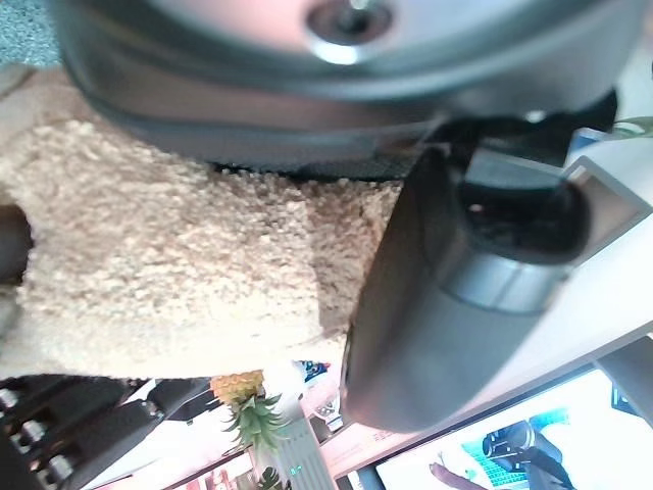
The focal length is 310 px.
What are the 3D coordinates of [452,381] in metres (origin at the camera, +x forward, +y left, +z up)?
(0.067, -0.024, -0.027)

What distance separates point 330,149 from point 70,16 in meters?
0.045

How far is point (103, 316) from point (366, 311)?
68 mm

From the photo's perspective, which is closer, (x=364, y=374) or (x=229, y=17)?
(x=229, y=17)

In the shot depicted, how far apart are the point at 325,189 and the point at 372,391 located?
0.055 metres

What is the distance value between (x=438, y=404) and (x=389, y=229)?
4.3 cm

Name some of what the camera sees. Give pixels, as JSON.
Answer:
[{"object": "cloth", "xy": [154, 246]}]

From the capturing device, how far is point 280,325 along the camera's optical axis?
0.086 m

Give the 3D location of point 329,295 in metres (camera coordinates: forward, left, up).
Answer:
(0.087, 0.003, -0.010)

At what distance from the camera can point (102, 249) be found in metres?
0.075

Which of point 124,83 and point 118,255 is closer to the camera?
point 124,83

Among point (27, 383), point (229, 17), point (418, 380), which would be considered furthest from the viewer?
point (27, 383)

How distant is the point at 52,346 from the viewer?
0.270ft

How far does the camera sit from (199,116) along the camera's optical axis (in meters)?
0.057

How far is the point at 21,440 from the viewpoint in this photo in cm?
12.9

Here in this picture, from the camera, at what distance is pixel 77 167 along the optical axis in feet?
0.226

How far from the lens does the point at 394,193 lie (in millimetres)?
84

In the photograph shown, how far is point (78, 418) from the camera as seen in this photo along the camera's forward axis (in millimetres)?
146
